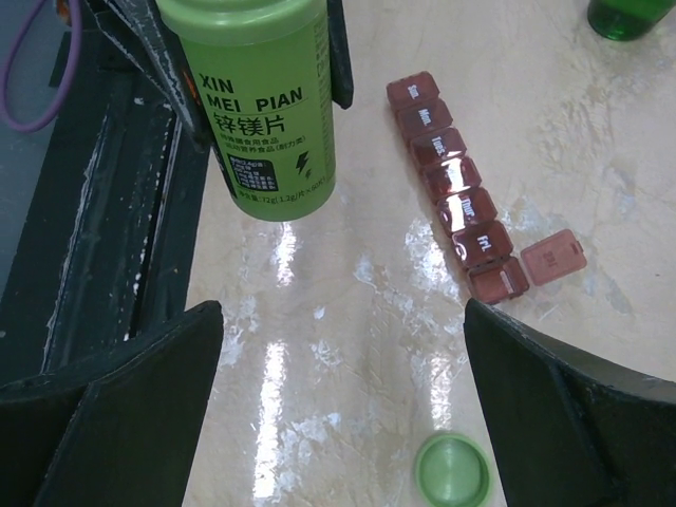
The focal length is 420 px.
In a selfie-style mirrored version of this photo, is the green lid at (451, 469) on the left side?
yes
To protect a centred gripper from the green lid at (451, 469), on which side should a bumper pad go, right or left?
right
